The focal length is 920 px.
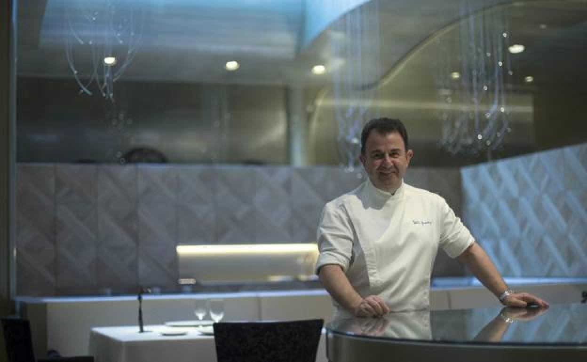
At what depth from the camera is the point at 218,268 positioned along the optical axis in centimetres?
773

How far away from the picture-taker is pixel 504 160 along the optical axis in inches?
305

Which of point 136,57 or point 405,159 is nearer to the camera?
point 405,159

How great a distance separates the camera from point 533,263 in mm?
7293

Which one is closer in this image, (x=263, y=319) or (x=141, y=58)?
(x=263, y=319)

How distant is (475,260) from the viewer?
2549 millimetres

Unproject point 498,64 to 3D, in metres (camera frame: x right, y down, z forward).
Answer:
(1.72, -0.98, 7.74)

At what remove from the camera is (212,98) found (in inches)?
312

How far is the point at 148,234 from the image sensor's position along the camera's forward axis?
7.52m

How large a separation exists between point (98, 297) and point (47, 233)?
1.77 meters

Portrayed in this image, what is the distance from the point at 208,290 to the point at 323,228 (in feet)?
17.0

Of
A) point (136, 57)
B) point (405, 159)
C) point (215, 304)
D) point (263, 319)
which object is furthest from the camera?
point (136, 57)

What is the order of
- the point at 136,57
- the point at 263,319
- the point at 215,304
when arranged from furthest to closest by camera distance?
1. the point at 136,57
2. the point at 263,319
3. the point at 215,304

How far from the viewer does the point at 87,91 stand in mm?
7207

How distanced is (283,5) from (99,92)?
5.66 ft

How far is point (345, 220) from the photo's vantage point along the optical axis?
2531mm

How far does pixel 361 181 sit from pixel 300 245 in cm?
82

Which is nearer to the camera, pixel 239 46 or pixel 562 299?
pixel 562 299

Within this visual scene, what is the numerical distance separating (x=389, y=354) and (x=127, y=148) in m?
6.08

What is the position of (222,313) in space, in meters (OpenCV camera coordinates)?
(-0.32, 0.61, 4.22)

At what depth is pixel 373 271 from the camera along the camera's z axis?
2.50 meters

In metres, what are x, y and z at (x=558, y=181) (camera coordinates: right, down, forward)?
(2.00, 0.01, 6.95)

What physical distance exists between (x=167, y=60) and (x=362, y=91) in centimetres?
175
